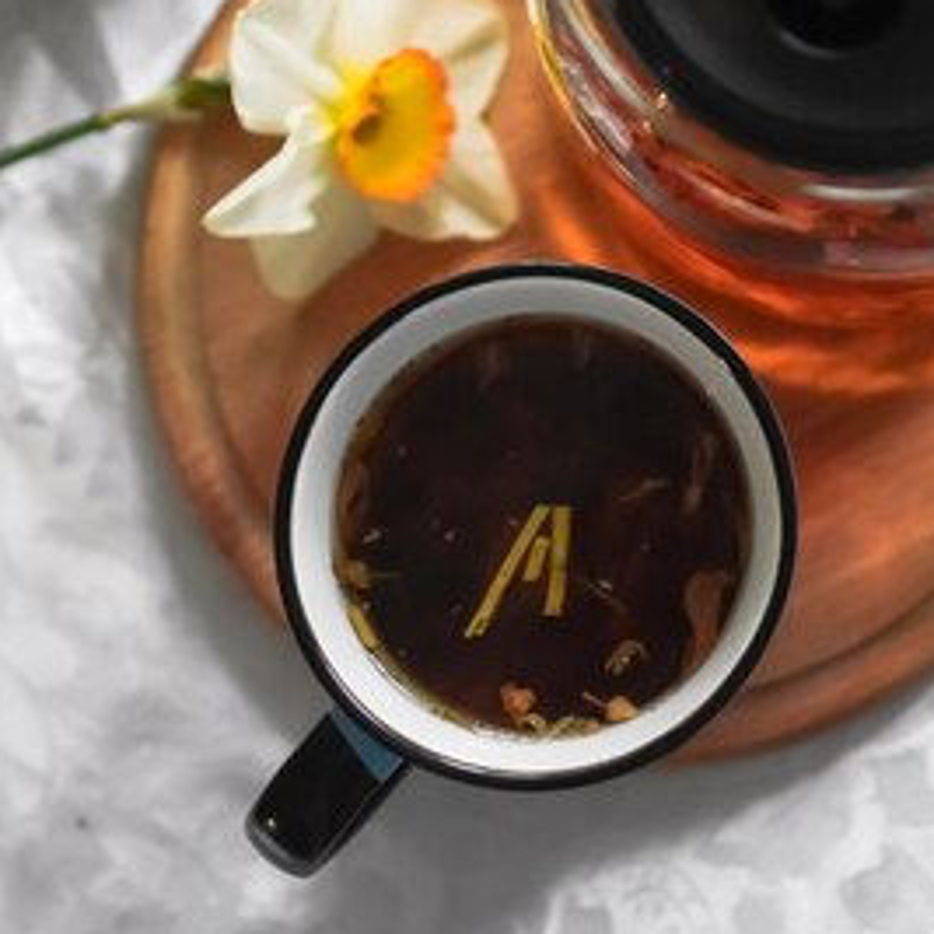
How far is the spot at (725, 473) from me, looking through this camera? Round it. About 67 centimeters.
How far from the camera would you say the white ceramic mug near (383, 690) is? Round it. About 65 centimeters.
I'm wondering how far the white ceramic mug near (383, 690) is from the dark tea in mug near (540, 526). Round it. About 5 centimeters.
